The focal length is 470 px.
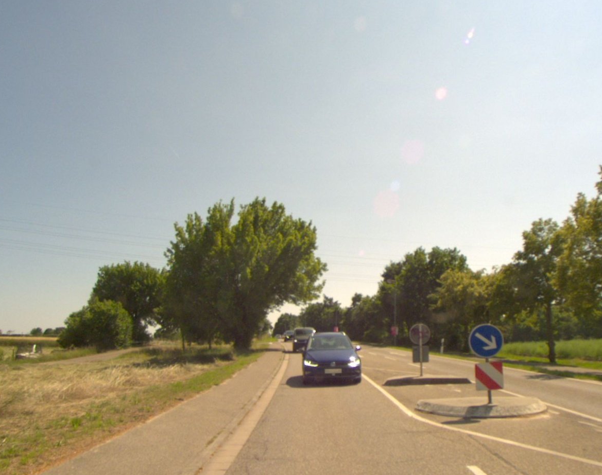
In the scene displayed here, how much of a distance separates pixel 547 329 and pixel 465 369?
11783 mm

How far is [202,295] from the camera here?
42.6 meters

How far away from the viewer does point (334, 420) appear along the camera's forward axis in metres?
8.46

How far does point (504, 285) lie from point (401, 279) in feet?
81.0

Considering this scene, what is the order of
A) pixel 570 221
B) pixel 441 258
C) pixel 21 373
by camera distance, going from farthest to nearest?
pixel 441 258 > pixel 21 373 > pixel 570 221

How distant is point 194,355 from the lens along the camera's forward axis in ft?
148

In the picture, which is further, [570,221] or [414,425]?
[570,221]

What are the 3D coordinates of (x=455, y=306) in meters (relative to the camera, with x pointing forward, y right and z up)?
(37.08, 12.42, -5.54)

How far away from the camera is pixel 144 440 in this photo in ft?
22.4

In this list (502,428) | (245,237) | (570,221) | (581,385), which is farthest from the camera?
(245,237)

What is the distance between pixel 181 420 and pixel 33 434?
244cm

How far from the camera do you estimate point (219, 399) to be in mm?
11211

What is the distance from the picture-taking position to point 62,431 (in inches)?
285

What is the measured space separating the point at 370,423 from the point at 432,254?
44105 mm

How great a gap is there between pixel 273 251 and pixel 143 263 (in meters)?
36.0

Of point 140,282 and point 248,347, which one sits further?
point 140,282

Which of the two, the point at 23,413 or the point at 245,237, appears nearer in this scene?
the point at 23,413

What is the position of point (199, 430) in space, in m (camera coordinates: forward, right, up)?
(7.54, -1.75, -3.26)

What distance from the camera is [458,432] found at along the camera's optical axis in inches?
281

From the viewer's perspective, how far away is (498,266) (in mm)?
35317

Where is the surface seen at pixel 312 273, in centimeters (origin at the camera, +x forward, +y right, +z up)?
(4341, 104, -336)

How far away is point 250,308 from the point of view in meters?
38.0

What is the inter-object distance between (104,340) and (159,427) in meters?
53.8
